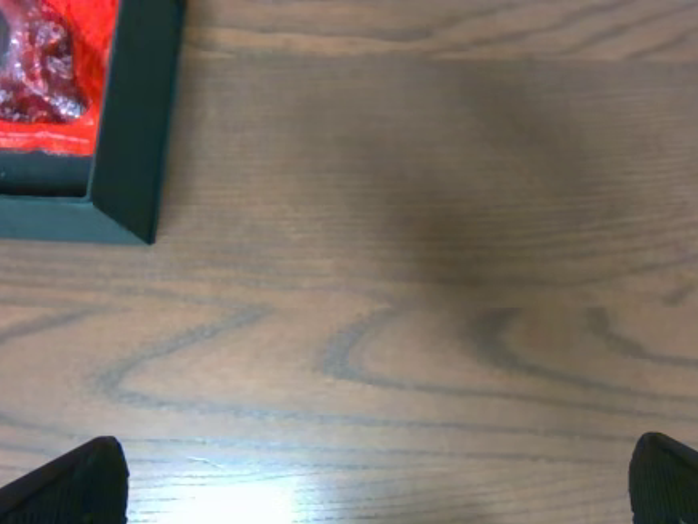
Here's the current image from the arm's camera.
Prompt: How close are the fingertips to the box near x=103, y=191, distance-wise?
A. 467 millimeters B. 929 millimeters C. 235 millimeters D. 118 millimeters
Response: C.

